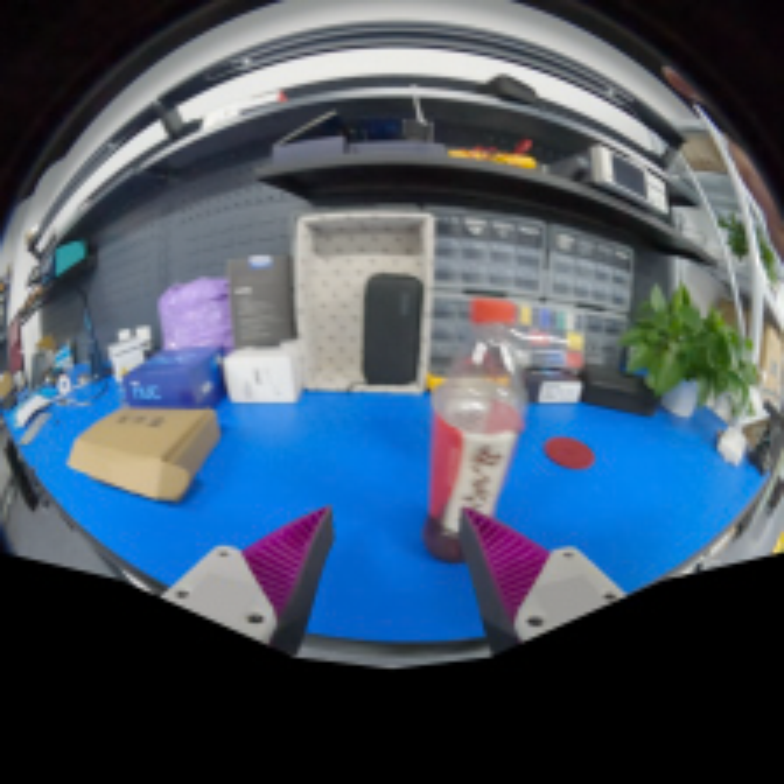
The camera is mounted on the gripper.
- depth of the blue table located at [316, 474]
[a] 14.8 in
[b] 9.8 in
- a
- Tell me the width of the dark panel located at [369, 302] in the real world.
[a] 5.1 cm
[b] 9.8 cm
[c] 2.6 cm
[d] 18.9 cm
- b
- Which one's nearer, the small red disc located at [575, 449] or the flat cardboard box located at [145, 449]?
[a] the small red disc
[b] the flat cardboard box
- b
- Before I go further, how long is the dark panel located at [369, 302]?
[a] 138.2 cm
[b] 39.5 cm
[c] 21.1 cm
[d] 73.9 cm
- c
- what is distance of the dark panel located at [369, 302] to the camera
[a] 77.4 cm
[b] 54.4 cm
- b
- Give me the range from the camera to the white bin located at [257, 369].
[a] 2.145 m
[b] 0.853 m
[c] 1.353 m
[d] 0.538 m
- d
